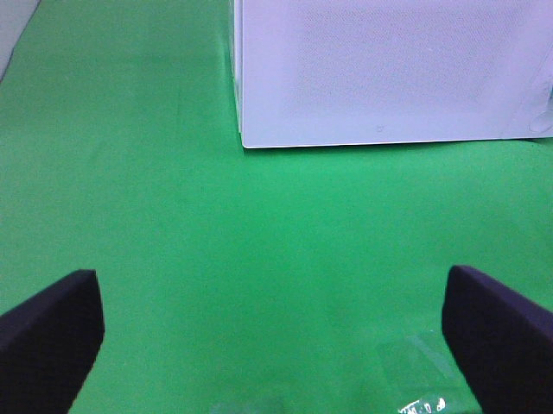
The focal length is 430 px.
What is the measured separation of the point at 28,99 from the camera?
589 mm

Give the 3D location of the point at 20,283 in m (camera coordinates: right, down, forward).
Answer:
(-0.239, 0.090, 0.405)

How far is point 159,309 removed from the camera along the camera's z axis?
393mm

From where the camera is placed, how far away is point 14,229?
44.5cm

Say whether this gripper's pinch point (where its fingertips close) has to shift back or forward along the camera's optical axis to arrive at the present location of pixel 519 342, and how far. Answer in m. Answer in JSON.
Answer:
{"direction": "back", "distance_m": 0.031}

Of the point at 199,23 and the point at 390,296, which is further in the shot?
the point at 199,23

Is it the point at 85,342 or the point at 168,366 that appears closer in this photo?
the point at 85,342

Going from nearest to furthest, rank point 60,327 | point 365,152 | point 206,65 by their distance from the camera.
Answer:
point 60,327 < point 365,152 < point 206,65

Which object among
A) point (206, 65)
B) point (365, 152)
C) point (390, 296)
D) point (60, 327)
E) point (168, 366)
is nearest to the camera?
point (60, 327)

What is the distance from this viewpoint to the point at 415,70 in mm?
461

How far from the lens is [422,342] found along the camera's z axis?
1.245 feet

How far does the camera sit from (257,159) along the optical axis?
20.64 inches

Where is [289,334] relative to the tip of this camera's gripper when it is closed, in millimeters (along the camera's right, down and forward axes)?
(13, 98, 260)

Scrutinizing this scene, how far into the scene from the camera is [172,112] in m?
0.58

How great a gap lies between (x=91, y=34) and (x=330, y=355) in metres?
0.63

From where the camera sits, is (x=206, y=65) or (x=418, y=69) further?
(x=206, y=65)

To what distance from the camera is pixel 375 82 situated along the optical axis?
1.529ft

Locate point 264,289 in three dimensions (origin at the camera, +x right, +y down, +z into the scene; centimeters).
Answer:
(-1.0, 9.7, 40.8)

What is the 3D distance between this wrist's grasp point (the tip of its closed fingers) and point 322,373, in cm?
27.1

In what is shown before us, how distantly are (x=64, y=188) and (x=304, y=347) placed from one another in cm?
31.7

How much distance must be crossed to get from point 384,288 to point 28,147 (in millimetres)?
447

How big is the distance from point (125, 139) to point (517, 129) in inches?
19.64

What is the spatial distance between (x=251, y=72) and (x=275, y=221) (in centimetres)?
15.9

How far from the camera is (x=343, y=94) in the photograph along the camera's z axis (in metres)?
0.47

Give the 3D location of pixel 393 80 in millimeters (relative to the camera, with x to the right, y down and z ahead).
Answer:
(129, -118, 467)

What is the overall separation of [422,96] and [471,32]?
0.08 m

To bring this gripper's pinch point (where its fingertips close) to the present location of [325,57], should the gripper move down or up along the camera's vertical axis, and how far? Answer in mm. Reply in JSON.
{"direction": "up", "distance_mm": 165}
